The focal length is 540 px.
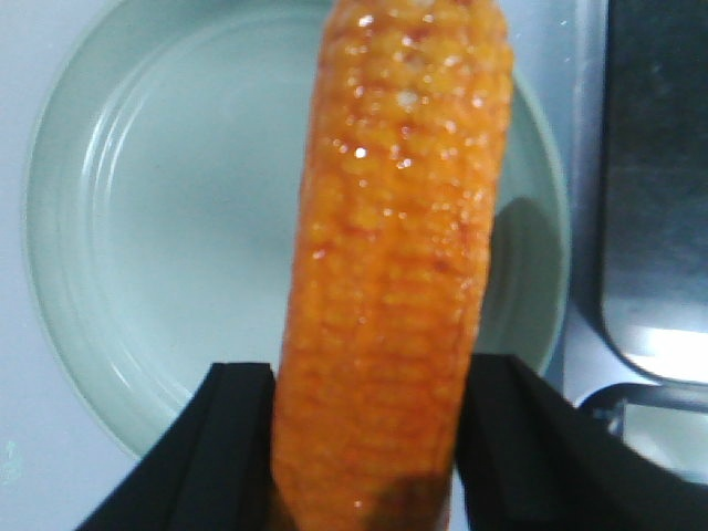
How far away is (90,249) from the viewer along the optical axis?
21.8 centimetres

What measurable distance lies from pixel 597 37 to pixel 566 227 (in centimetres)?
5.4

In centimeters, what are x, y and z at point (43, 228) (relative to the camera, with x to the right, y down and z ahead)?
(-11.8, -0.9, 21.1)

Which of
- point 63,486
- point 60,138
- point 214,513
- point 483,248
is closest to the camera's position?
point 214,513

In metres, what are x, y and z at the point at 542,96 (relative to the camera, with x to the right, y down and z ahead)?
(0.061, -0.049, 0.174)

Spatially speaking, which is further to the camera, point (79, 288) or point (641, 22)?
point (79, 288)

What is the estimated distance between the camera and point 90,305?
21.8cm

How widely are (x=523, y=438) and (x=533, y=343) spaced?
7.9 centimetres

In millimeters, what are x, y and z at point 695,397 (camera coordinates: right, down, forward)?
(97, 41, 155)

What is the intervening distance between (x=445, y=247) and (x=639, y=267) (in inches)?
3.20

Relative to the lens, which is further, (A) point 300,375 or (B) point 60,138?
(B) point 60,138

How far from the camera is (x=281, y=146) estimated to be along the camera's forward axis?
0.658ft

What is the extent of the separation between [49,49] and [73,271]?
98 millimetres

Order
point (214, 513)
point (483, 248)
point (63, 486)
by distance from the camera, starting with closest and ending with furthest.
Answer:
point (214, 513) → point (483, 248) → point (63, 486)

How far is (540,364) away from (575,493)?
0.085 metres

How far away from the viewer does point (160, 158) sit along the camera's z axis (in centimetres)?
21.2

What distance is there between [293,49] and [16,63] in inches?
5.29

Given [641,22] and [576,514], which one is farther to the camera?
[641,22]

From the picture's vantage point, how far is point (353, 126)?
0.088 meters

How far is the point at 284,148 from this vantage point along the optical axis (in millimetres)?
200

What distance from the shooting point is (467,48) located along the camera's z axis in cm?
8.8

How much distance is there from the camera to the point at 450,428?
3.73 inches

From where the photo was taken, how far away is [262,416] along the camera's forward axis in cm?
9.7
